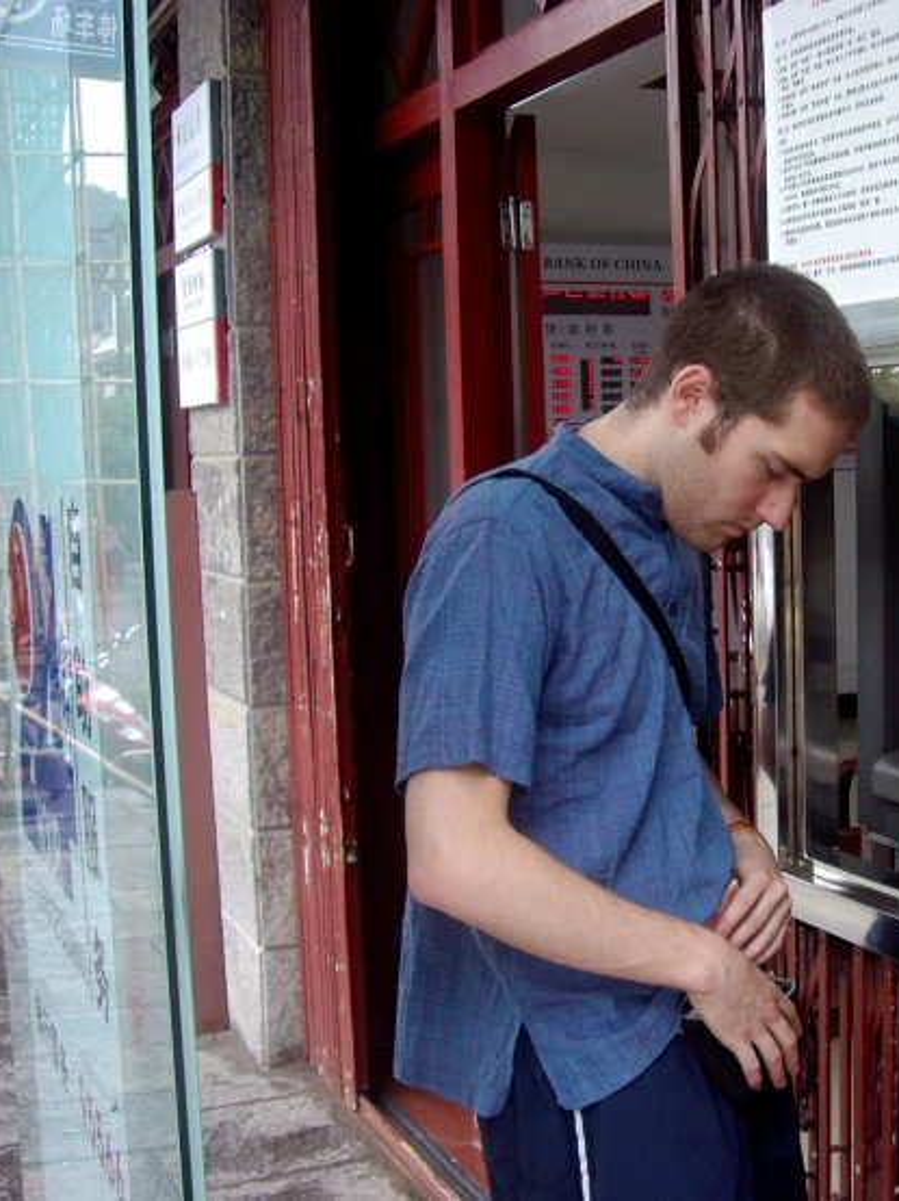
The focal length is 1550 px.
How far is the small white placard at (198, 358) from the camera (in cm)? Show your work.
Edge pixels: (203, 321), (206, 407)
True span ≈ 24.3 cm
Span in the image = sqrt((206 - 203)^2 + (407 - 321)^2) = 86 px
Distance = focal length * true span / span in the image = 1550 * 24.3 / 86 = 438.0 cm
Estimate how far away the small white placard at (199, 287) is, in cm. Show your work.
Edge pixels: (198, 250), (200, 322)
True span ≈ 20.6 cm
Span in the image = sqrt((200 - 198)^2 + (322 - 250)^2) = 72 px
Distance = focal length * true span / span in the image = 1550 * 20.6 / 72 = 443.5 cm
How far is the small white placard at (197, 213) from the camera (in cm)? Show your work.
Edge pixels: (218, 164), (178, 252)
True span ≈ 27.4 cm
Span in the image = sqrt((218 - 178)^2 + (252 - 164)^2) = 97 px
Distance = focal length * true span / span in the image = 1550 * 27.4 / 97 = 437.8 cm
